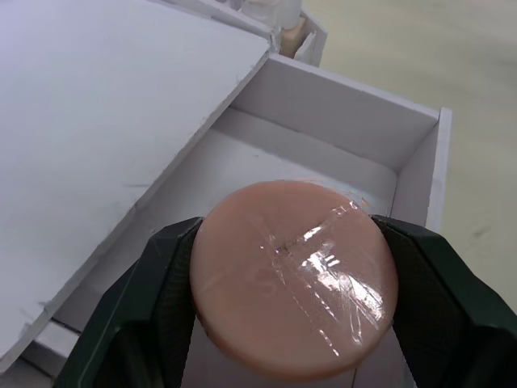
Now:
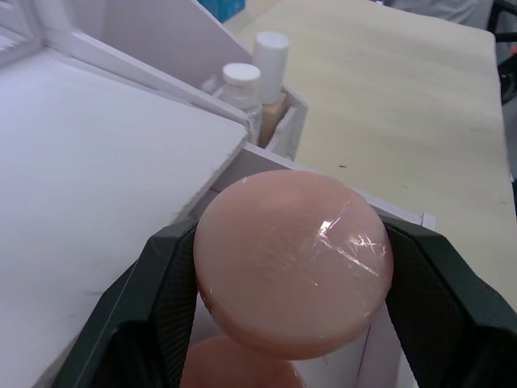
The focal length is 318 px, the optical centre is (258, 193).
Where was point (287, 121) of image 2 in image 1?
[306, 47]
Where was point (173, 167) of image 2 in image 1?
[198, 78]
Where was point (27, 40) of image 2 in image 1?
out of view
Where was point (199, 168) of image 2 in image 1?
[225, 79]
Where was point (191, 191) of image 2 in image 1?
[218, 99]
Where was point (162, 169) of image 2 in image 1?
[188, 79]
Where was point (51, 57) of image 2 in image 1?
out of view
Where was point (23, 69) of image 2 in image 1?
out of view
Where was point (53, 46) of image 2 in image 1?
out of view
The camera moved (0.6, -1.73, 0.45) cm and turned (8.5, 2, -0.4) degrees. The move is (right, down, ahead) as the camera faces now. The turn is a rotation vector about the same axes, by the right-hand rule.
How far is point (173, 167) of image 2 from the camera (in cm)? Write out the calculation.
In image 1: (198, 78)
Lens distortion: small
Corrected for the turn = (198, 78) rotated by (-8.5, -2, 0.4) degrees = (190, 128)
Shift in y = 128 - 167 = -39 px
Pixels from centre = 128 - 193 = -65 px
Depth = (focal length × move down - pixels from centre × move ahead) / shift = (318 × (-1.73) - (-65) × 0.45) / (-39) = (-550.14 - (-29.25)) / (-39) = -520.89 / (-39) = 13.4 cm
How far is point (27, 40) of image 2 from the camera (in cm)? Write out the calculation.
In image 1: out of view, so can't triangulate
Depth by eye ≈ 15.6 cm
